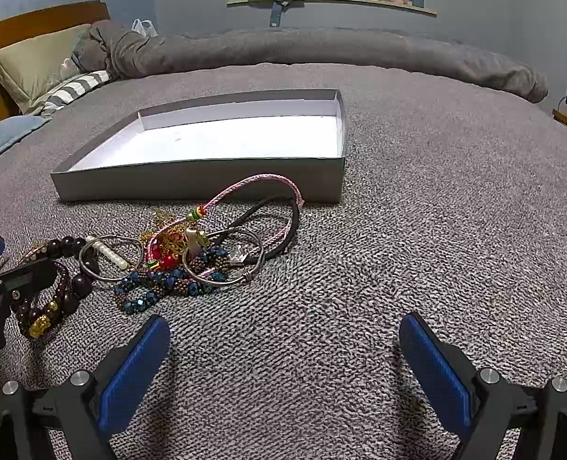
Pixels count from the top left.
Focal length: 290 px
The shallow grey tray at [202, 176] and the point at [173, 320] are 10.6 centimetres apart.
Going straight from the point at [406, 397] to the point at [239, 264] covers 10.8 centimetres.
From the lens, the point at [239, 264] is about 15.4 centimetres away.
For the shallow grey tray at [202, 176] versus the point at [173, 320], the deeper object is the shallow grey tray at [202, 176].
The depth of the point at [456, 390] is 6.0 centimetres.
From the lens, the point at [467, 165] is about 23.3 centimetres away.
